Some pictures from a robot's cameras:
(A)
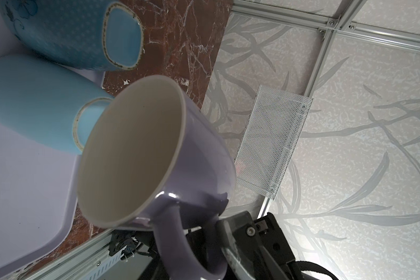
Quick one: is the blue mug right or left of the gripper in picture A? left
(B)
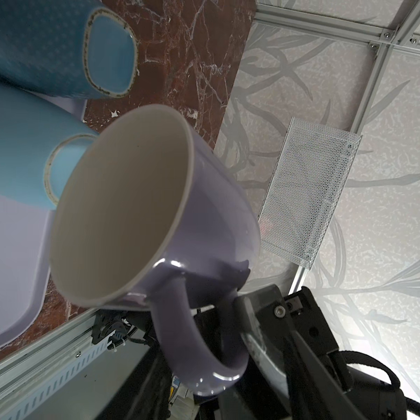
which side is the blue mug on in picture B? left
